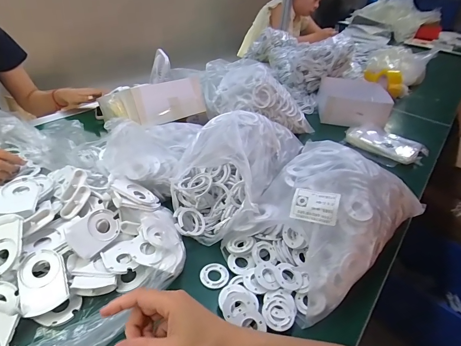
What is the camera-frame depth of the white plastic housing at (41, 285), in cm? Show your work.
Opposite edges: (42, 249), (42, 314)
Real span across the line of sight ≈ 8.9 cm
Apparent span = 314 - 249 = 65 px
Focal length ≈ 300 px
Distance from the camera = focal length × real span / apparent span = 300 × 8.9 / 65 = 41.1 cm
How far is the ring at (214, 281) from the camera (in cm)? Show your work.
Opposite edges: (199, 275), (229, 275)
Real span across the line of sight ≈ 4.8 cm
Apparent span = 229 - 199 = 30 px
Distance from the camera = focal length × real span / apparent span = 300 × 4.8 / 30 = 48.0 cm
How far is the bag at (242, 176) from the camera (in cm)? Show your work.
Opposite edges: (264, 115), (189, 236)
Real span across the line of sight ≈ 27.5 cm
Apparent span = √((264 - 189)² + (236 - 115)²) = 142 px
Distance from the camera = focal length × real span / apparent span = 300 × 27.5 / 142 = 58.1 cm
